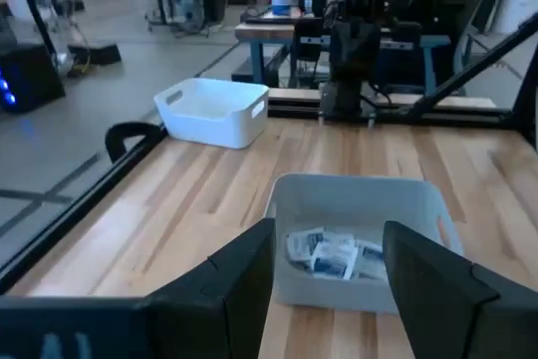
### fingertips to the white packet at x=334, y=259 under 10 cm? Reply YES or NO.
NO

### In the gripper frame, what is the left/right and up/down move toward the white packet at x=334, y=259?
right: 2.3 cm, down: 16.4 cm

